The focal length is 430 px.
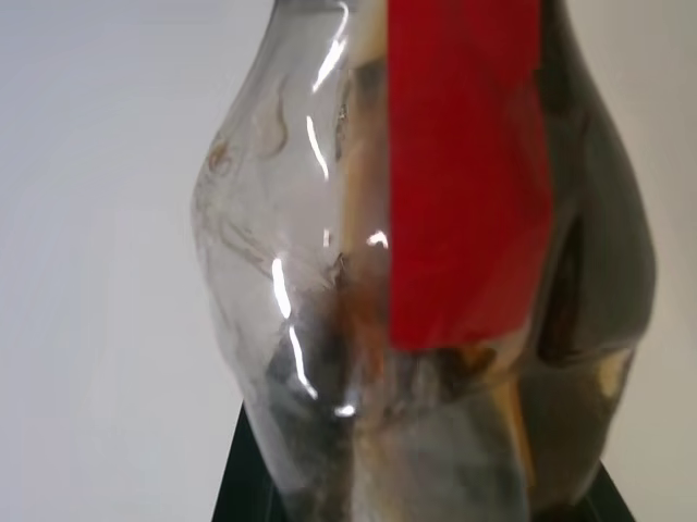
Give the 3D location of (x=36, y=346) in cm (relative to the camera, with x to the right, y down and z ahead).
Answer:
(-26.3, 6.9, 35.5)

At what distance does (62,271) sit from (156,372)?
0.121m

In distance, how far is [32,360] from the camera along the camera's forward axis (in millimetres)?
354

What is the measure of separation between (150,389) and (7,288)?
157mm

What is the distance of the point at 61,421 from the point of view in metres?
0.347

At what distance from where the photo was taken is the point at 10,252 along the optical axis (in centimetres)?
36.4

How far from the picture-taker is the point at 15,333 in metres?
0.357

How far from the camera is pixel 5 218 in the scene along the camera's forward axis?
1.204 ft

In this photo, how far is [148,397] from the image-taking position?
342 mm

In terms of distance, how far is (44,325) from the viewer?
0.356m

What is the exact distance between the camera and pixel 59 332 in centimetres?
35.4

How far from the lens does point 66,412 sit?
34.7 cm

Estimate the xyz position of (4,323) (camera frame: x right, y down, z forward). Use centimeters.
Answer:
(-29.3, 5.0, 35.9)

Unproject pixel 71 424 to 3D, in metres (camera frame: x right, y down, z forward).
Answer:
(-0.227, 0.132, 0.346)
